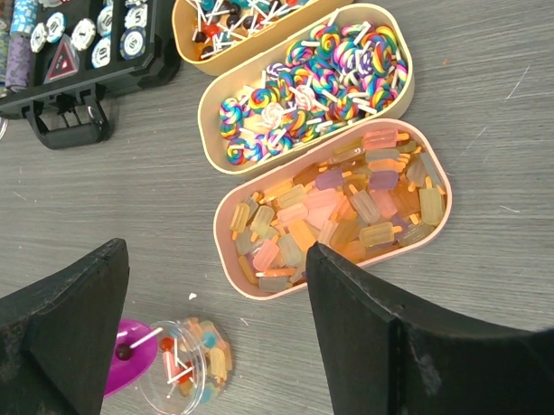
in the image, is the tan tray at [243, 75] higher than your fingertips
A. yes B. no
A
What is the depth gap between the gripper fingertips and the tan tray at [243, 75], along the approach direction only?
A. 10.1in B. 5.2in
A
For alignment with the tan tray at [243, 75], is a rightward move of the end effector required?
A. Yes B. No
A
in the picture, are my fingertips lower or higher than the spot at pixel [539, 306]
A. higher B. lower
A
